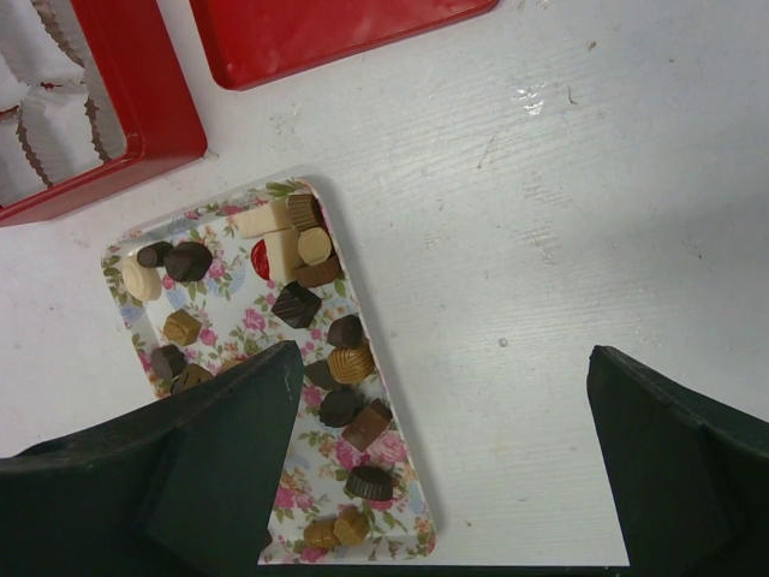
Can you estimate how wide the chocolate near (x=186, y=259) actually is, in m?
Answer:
0.033
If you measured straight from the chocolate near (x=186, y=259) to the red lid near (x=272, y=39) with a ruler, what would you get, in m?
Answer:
0.169
